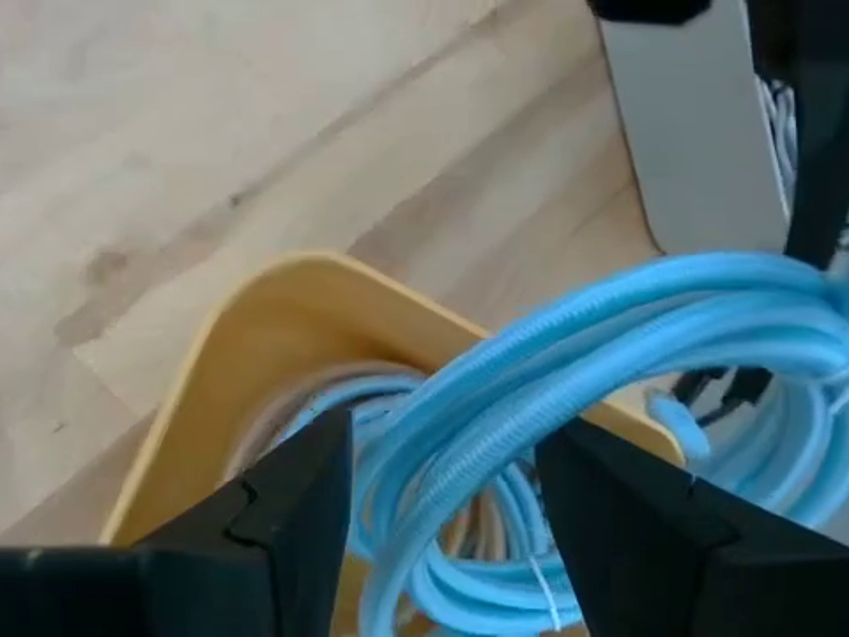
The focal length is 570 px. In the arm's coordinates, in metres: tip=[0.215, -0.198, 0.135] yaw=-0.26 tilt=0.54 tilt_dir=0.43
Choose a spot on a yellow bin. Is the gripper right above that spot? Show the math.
Yellow bin: pixel (319, 315)
Going straight down, the gripper lands at: (441, 424)
Gap right in the picture ≈ 0.013 m (measured in the arm's xy plane; from this camera angle, the point appears left of the landing spot)
Gap up in the picture ≈ 0.020 m
Picture right, in the arm's axes = (cos(yaw), sin(yaw)) = (cos(-0.26), sin(-0.26)) = (0.966, -0.257)
Picture up, in the arm's axes = (-sin(yaw), cos(yaw)) = (0.257, 0.966)
Move = gap right × picture right + gap up × picture up = 0.013 × (0.966, -0.257) + 0.020 × (0.257, 0.966) = (0.018, 0.016) m
Goal = tip + move = (0.215, -0.198) + (0.018, 0.016) = (0.233, -0.182) m
Distance to move = √(0.018² + 0.016²) = 0.024 m
Lined up (within 0.02 m)? 0.024 ≥ 0.02, so no
